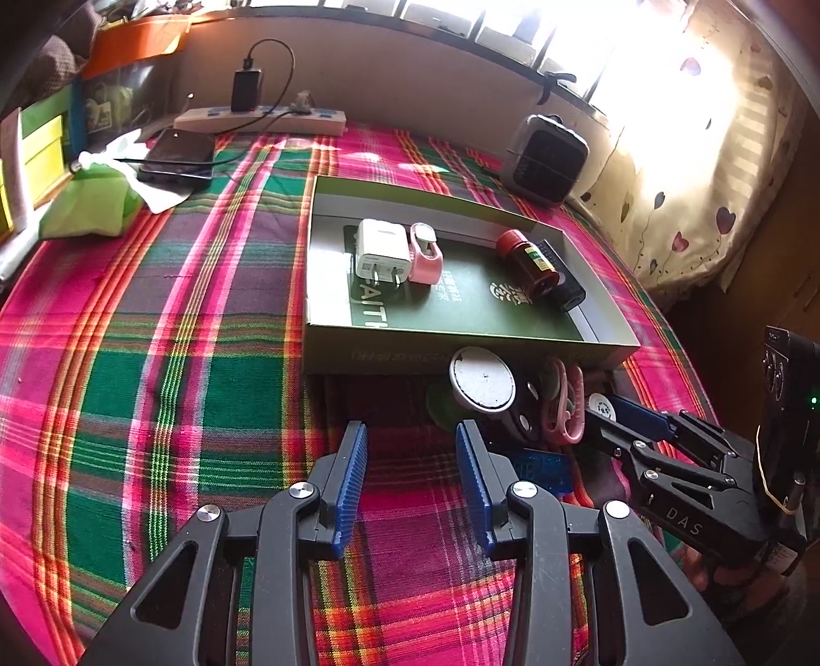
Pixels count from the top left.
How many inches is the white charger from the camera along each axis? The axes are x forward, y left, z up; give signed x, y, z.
(7.3, 0.6, 2.3)
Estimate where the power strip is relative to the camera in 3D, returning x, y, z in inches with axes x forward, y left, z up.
(11.1, 10.1, 12.1)
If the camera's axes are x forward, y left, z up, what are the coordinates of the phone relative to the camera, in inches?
(8.3, 9.7, 8.4)
